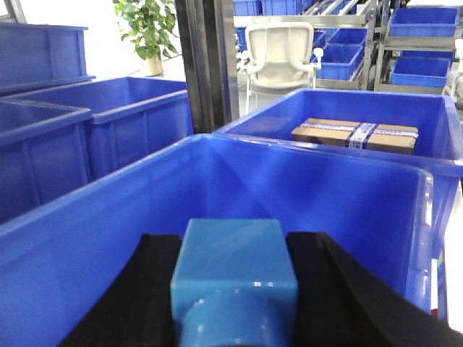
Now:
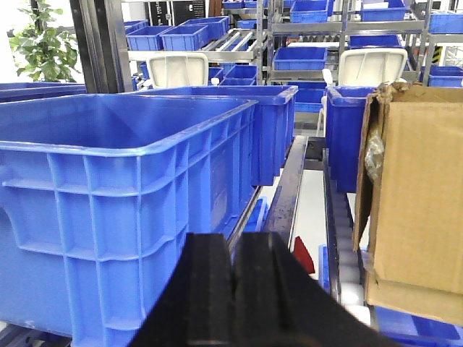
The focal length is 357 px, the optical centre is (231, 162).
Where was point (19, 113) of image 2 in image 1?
[116, 190]
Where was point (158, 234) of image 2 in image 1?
out of view
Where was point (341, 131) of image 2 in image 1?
out of view
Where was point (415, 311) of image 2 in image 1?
out of view
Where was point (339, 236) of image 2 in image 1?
out of view
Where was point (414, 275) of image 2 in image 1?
out of view
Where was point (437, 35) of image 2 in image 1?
out of view
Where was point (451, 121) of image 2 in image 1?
out of view
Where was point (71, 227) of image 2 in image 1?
out of view
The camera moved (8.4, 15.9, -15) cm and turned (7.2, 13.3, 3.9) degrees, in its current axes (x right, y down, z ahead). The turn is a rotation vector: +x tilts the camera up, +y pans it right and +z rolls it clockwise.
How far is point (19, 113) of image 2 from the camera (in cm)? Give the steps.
Match in image 1: (116, 190)
Lens distortion: small
Corrected for the turn = (116, 190) rotated by (-7.2, -13.3, -3.9) degrees = (16, 254)
Disparity in y = 254 − 113 = 141 px
Pixels from centre = 254 − 162 = 92 px
Depth = (focal length × move down − pixels from centre × move ahead) ÷ disparity = (357 × 15.9 − 92 × (-15)) ÷ 141 = (5676.3 − (-1380)) ÷ 141 = 7056.3 ÷ 141 = 50.0 cm
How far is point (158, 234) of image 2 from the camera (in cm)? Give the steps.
Match in image 1: out of view, so can't triangulate
Estimated depth ≈ 27.2 cm
